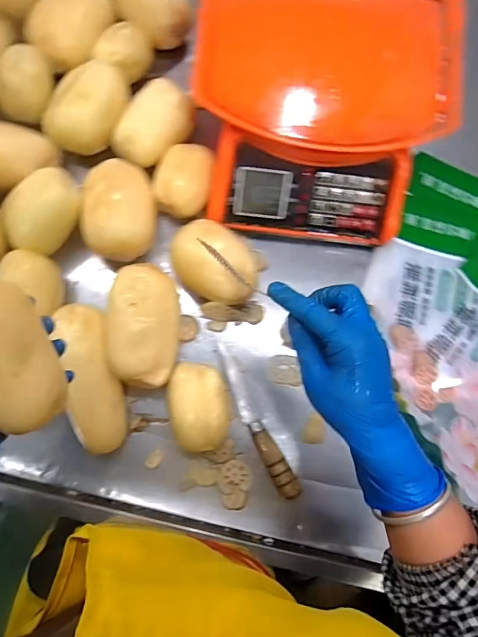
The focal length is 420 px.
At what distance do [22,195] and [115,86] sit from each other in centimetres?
17.8

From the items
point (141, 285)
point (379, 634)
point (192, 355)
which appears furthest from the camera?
point (192, 355)

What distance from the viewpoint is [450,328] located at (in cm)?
55.3

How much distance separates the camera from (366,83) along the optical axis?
503 mm

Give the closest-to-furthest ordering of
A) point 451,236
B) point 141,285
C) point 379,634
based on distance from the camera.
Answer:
point 379,634 → point 141,285 → point 451,236

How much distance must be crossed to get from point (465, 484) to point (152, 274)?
454mm

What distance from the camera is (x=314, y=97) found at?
0.505m

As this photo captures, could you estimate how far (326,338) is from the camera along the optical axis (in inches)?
12.67

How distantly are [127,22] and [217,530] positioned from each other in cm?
66.1

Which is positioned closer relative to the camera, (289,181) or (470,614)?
(470,614)

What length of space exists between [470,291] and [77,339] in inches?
19.78

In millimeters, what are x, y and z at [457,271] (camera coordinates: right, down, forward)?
(287, -60, 571)

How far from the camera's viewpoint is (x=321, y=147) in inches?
20.07

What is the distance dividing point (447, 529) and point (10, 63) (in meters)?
0.672

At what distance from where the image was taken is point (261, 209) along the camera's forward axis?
21.05 inches

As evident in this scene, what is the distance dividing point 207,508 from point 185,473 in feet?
0.163

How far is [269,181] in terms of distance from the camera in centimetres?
52.3

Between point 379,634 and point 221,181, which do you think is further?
point 221,181

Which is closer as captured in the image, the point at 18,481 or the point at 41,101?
the point at 18,481

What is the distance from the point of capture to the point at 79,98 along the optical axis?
50.8 cm

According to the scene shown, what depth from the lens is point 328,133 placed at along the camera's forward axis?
1.664ft

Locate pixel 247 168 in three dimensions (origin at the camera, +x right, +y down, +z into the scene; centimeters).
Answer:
(0.9, -17.9, 51.6)

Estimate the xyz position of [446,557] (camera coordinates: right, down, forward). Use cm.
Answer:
(15.5, 17.9, 30.6)
